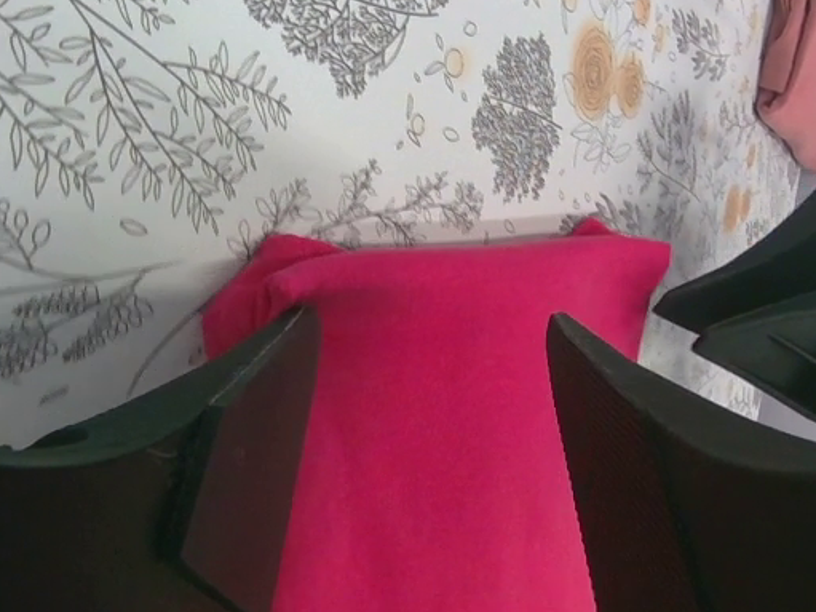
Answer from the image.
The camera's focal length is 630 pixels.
Give the straight-line distance between the crimson fabric seen at (x=433, y=516) and the tool tip. Round it.
3 inches

